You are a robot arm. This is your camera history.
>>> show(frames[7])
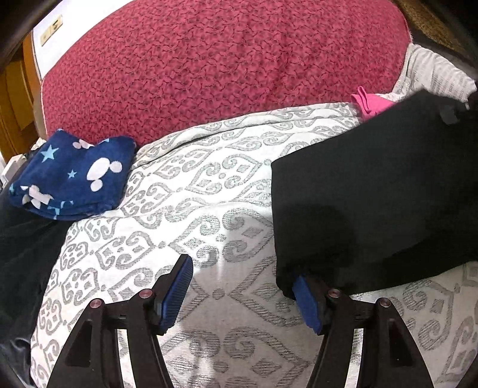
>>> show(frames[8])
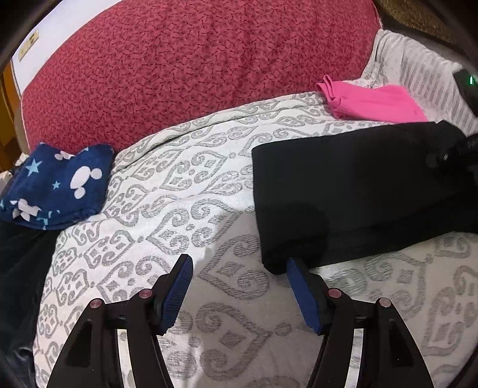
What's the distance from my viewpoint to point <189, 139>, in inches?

13.2 inches

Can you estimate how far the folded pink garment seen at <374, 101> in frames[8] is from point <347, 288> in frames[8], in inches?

16.6 inches

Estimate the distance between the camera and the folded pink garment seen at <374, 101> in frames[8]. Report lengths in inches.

11.3 inches

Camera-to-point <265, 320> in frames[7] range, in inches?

4.4 inches

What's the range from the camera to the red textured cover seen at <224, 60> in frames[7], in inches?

11.8 inches

